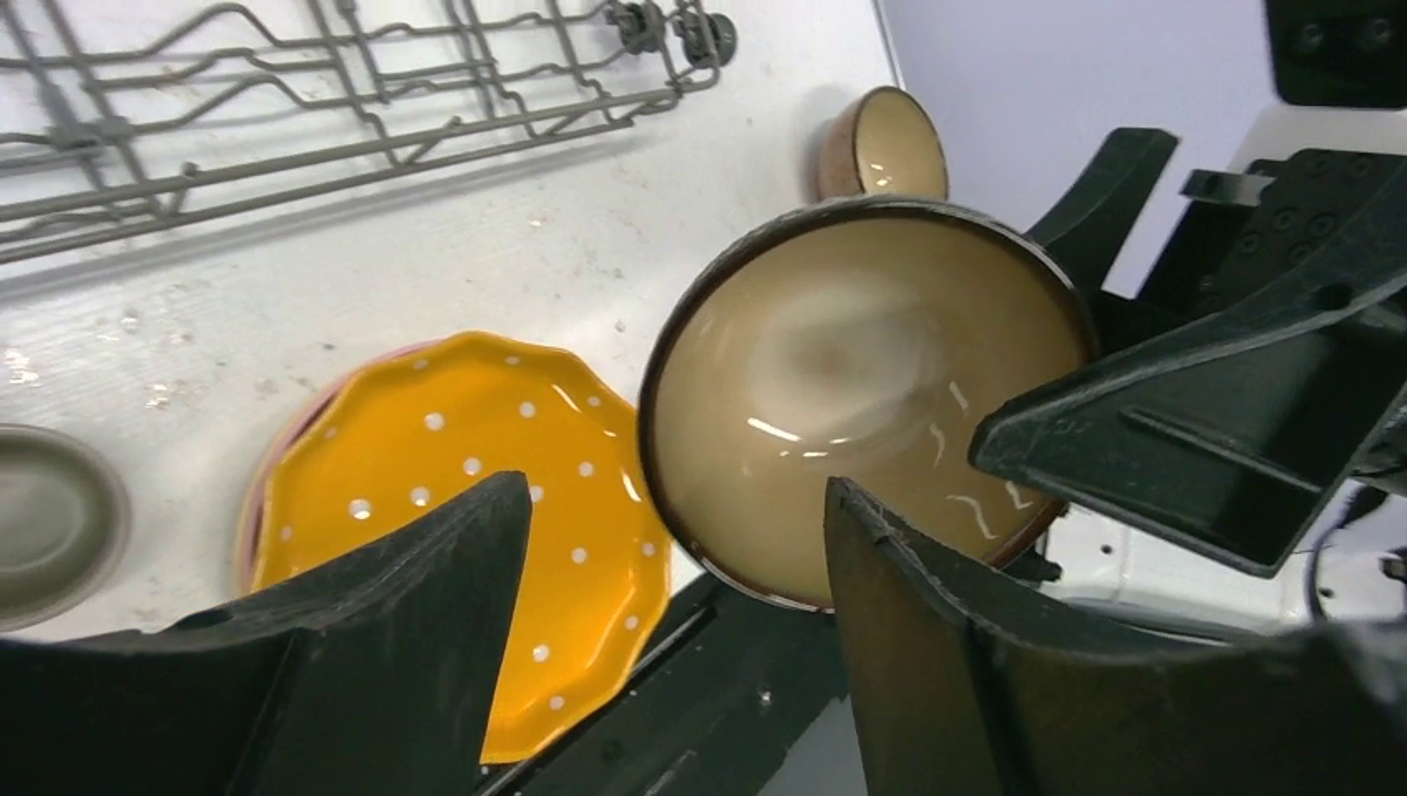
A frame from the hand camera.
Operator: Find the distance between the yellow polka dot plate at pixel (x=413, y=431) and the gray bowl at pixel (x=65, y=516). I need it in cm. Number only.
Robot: 12.9
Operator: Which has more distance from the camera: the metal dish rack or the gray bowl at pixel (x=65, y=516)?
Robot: metal dish rack
